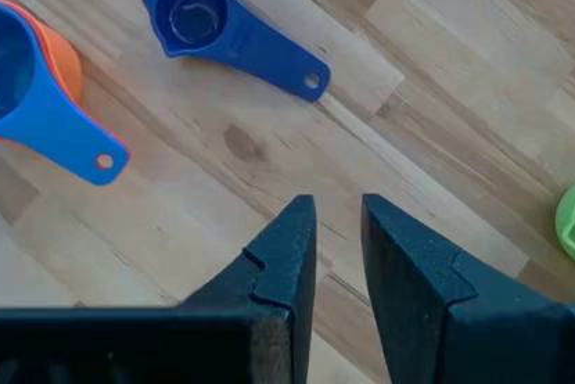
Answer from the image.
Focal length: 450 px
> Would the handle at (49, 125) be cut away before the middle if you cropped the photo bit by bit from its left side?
yes
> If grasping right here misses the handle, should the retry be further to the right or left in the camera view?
left
